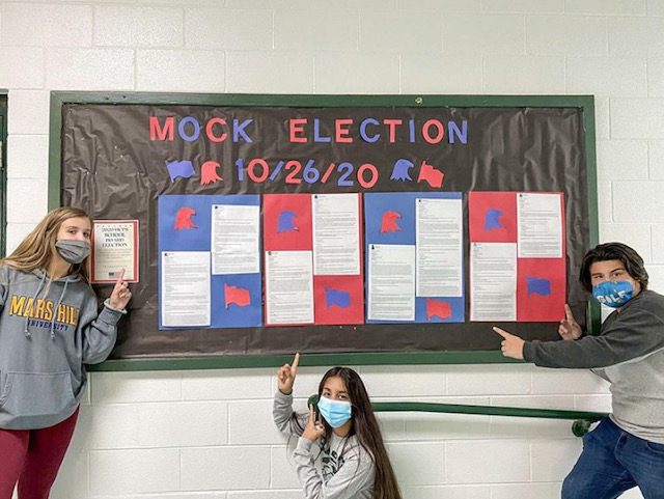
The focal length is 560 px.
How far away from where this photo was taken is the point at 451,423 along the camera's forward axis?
2.32 meters

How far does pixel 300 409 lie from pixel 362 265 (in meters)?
0.63

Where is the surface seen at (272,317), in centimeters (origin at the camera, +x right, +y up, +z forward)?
(-24, -27, 226)

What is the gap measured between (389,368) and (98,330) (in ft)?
3.76

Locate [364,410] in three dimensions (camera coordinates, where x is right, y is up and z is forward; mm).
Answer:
(117, -575, 2014)

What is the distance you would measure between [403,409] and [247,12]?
5.67 feet

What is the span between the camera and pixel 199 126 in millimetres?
2277

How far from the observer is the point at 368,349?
7.47ft

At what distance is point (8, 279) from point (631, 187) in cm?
249

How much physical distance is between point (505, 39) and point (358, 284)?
3.97 ft

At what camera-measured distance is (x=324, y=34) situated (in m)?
2.33

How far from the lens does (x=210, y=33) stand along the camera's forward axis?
7.56 ft

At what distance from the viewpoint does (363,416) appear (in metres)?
2.01

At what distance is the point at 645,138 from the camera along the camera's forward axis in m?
2.40

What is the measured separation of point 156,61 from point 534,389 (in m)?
2.06

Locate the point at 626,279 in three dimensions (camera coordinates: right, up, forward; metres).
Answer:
(1.07, -0.11, 2.04)

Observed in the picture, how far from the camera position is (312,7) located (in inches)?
91.8

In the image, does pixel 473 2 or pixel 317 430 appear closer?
pixel 317 430

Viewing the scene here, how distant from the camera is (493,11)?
239 centimetres
